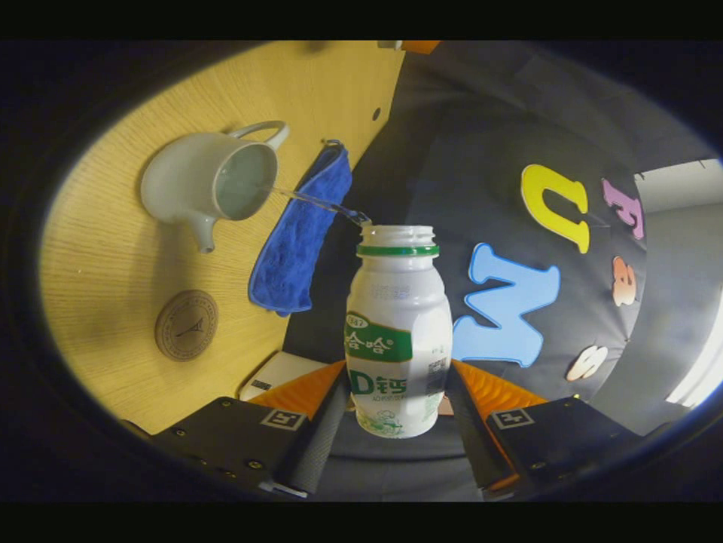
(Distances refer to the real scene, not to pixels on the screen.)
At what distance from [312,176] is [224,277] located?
217mm

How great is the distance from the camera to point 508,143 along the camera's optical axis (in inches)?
22.62

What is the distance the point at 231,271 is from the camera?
248 millimetres

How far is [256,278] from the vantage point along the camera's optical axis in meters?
0.296

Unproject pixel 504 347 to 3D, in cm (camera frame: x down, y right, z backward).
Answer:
(19.8, 34.3, -49.8)

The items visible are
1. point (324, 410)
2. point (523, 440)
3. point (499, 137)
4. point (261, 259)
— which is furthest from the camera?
point (499, 137)

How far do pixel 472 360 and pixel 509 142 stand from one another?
0.729 metres

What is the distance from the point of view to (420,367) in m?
0.107

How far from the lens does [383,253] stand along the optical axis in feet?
0.345

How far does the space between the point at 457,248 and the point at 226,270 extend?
494 millimetres

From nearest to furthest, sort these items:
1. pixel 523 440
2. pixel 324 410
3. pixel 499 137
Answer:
pixel 523 440
pixel 324 410
pixel 499 137

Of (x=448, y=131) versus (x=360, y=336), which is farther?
(x=448, y=131)

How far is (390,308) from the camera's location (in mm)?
103

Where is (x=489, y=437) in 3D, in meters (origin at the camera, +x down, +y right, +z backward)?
(0.063, 0.043, -0.058)

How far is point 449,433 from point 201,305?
0.587 meters

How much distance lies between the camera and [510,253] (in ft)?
1.879

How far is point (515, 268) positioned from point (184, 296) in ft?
2.007

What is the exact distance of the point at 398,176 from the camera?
0.639m

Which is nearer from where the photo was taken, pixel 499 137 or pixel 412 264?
pixel 412 264

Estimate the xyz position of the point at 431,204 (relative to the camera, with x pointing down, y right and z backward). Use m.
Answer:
(-0.209, 0.187, -0.632)

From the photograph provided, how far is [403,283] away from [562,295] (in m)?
0.624

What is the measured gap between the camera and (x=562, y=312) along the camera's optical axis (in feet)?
1.579

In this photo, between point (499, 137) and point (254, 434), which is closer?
point (254, 434)
